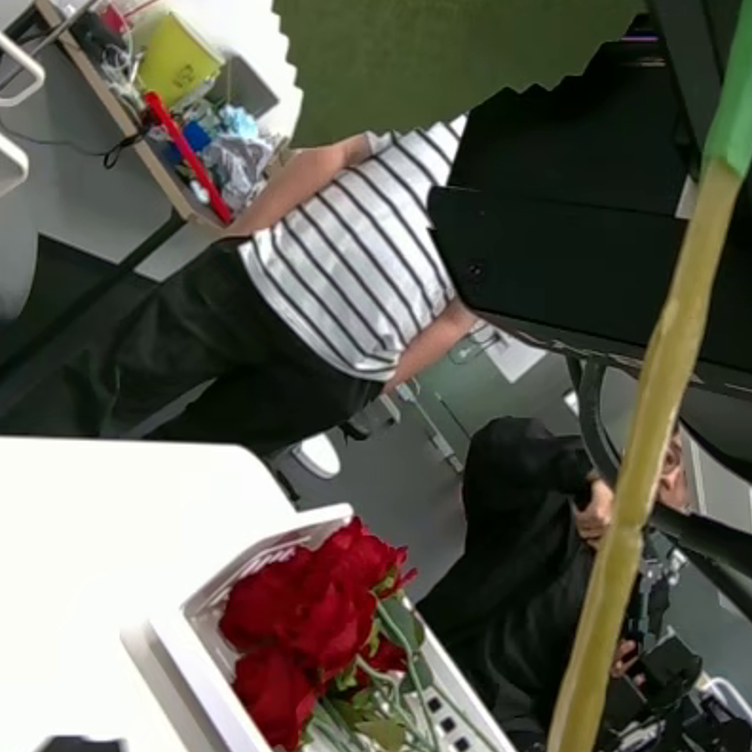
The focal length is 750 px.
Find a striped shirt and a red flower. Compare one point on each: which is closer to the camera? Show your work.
Striped shirt: at (363, 268), depth ≈ 122.7 cm
Red flower: at (274, 690), depth ≈ 59.7 cm
Comparison: 59.7 < 122.7
Closer to the camera: red flower
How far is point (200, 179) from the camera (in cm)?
198.6
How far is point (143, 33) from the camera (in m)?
2.22
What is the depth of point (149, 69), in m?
2.23
